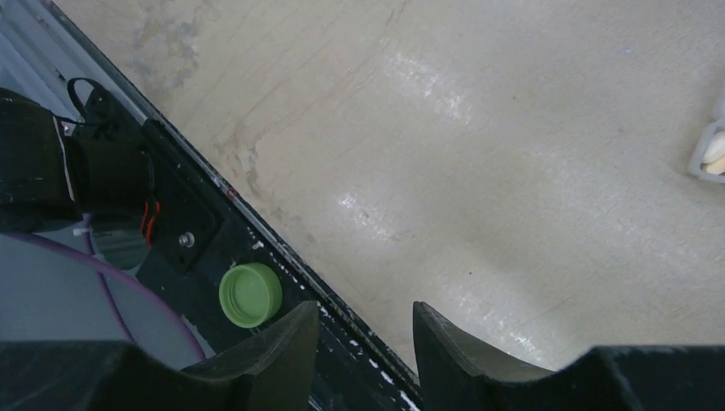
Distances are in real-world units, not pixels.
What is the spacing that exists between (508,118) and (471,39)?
0.056 m

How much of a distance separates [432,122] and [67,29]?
40.4 cm

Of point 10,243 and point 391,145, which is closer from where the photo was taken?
point 391,145

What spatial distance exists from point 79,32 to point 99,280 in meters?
0.259

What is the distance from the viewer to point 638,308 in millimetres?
211

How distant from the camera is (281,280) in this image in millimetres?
300

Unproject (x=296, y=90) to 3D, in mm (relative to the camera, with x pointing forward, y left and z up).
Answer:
(289, 57, 93)

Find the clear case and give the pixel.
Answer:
(700, 163)

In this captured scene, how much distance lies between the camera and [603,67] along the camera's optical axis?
0.210m

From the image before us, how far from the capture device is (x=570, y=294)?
0.224 meters

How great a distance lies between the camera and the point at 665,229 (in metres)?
0.204

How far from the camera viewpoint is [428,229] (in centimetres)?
25.5

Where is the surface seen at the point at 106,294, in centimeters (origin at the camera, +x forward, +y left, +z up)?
(37.4, 26.7, -8.5)

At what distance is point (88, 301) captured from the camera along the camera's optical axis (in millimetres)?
396

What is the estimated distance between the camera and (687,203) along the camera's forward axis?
19.9cm

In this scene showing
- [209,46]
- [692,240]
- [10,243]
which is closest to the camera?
[692,240]

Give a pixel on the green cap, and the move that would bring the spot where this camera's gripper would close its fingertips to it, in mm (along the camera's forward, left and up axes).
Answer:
[250, 294], offset (157, 95, -33)

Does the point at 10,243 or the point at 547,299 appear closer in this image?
the point at 547,299

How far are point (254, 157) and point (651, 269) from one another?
285 mm
